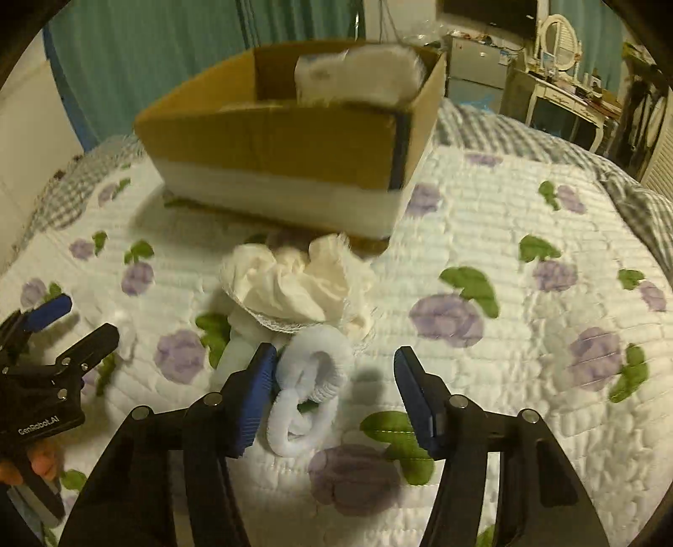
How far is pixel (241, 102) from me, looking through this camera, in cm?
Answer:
About 23.6 cm.
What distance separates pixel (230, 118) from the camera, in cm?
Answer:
10.7 cm or so.
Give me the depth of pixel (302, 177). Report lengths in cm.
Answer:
I'd estimate 13.2 cm.
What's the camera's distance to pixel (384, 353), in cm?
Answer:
It's about 14.4 cm away.
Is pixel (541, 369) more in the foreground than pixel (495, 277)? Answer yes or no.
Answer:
Yes
